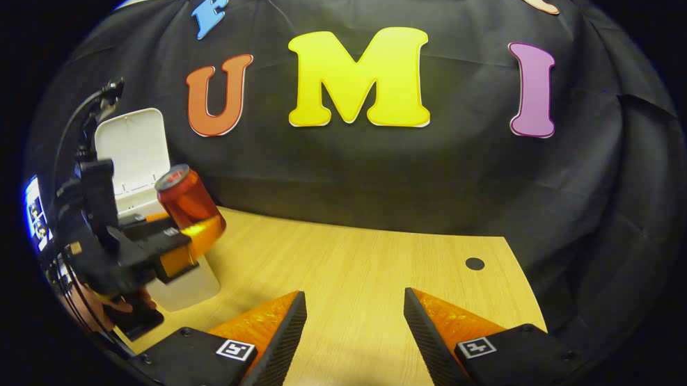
How much is the distance from pixel (419,261) to pixel (254,220) in cm? roughly 56.0 cm
How much distance separates the camera from pixel (332,125) in cm? roughly 54.3 cm
From the camera, how far is pixel (316,318) in cm? roughly 37.7 cm
How far back from the lens is pixel (382,238) in cm? roughly 64.2 cm
